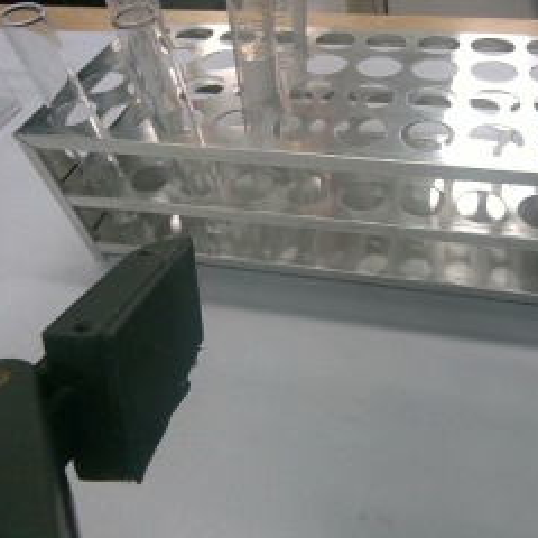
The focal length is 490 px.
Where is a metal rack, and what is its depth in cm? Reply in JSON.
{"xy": [440, 151], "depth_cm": 16.5}
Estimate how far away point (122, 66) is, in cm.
21.8
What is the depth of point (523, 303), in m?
0.21
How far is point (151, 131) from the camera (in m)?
0.18
